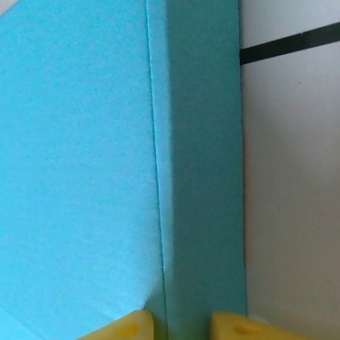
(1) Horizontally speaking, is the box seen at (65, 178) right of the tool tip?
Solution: no
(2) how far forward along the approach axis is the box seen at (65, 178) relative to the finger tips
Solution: 34 millimeters
